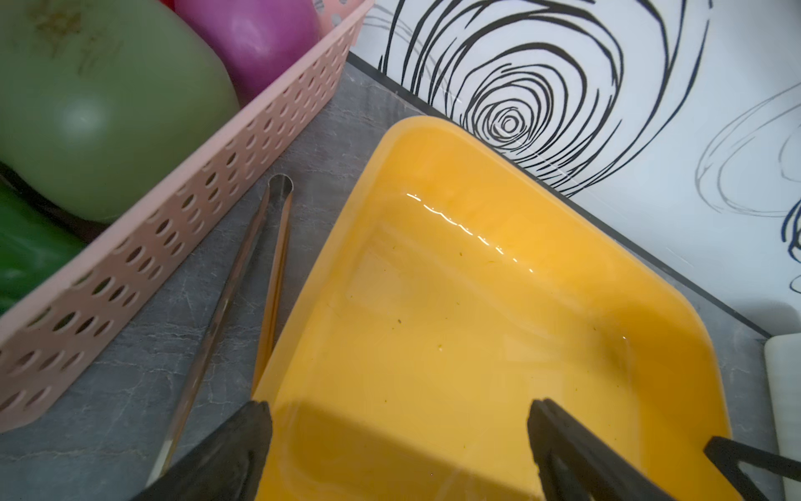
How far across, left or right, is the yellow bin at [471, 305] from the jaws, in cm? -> My estimate is 6.5 cm right.
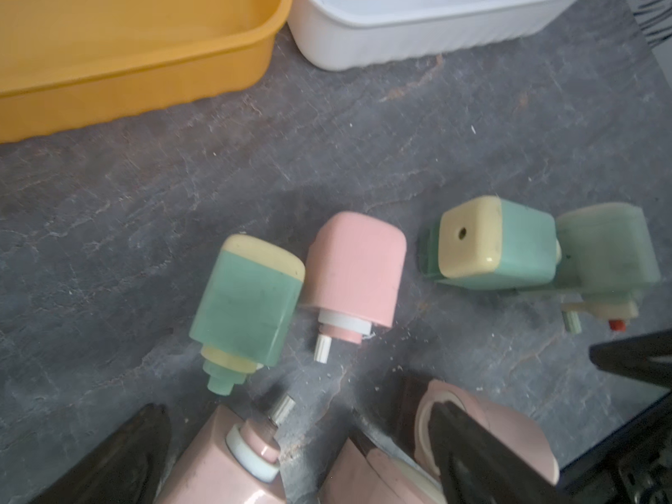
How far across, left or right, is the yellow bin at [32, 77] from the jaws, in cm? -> My estimate is 15.6 cm left.
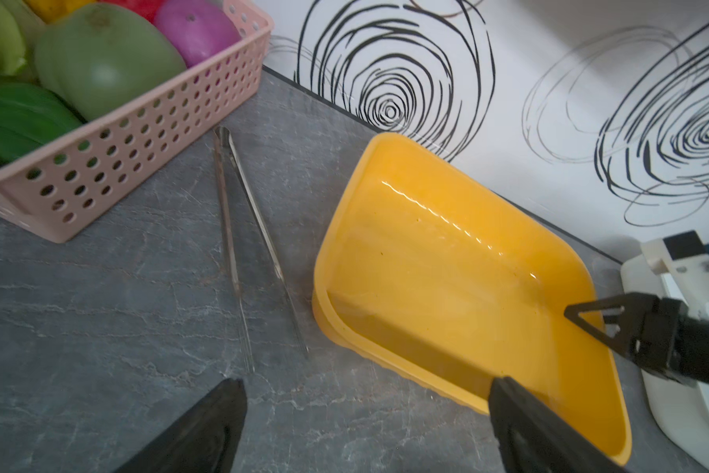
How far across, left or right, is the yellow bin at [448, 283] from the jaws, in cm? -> My estimate is 10.8 cm right.
